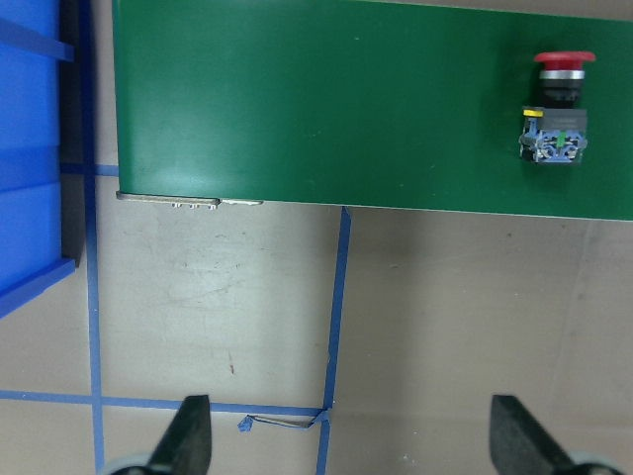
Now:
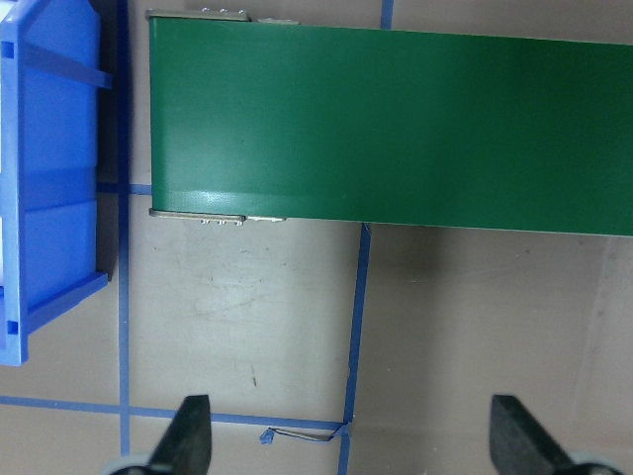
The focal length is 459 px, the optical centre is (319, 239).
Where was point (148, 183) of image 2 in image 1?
[115, 164]
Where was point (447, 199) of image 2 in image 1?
[429, 181]
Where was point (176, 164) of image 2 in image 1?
[144, 144]
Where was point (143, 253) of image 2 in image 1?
[113, 238]
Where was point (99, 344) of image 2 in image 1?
[68, 333]
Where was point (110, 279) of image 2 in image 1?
[77, 265]
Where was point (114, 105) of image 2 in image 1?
[77, 80]
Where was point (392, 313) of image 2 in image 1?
[372, 298]
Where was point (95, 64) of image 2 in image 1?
[54, 34]
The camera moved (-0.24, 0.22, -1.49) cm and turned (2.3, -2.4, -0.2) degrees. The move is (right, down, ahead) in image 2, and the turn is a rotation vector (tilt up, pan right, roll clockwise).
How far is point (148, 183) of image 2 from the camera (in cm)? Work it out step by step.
Match in image 1: (115, 164)
Lens distortion: small
Without the rotation = (115, 164) rotated by (-2.3, 2.4, 0.2) degrees = (139, 183)
Disparity in x = 139 - 148 = -9 px, too small to triangulate
Depth ≈ 44.6 cm
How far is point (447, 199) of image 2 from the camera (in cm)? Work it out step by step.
Match in image 1: (429, 181)
Lens distortion: small
Without the rotation = (429, 181) rotated by (-2.3, 2.4, 0.2) degrees = (449, 200)
Disparity in x = 449 - 447 = 2 px, too small to triangulate
Depth ≈ 37.6 cm
